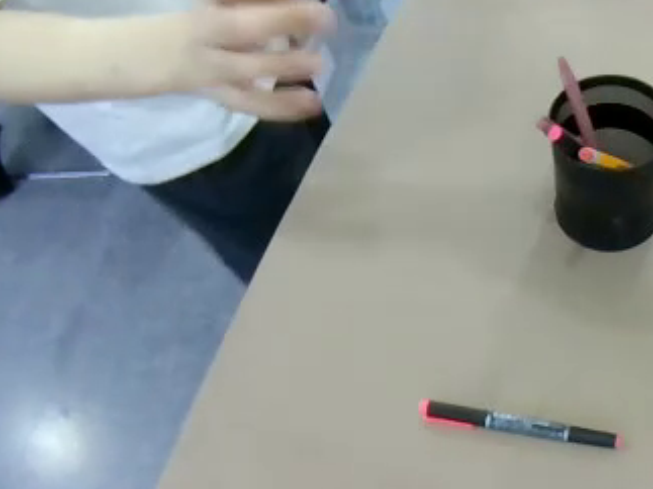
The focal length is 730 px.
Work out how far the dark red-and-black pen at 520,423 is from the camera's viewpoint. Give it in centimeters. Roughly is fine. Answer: 45cm
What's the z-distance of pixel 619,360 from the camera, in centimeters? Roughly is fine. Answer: 46cm
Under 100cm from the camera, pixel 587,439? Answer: yes
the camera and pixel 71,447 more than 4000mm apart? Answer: no
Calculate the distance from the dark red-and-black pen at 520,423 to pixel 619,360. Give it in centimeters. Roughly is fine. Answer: 8cm
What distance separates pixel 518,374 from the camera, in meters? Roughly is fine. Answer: 0.48m
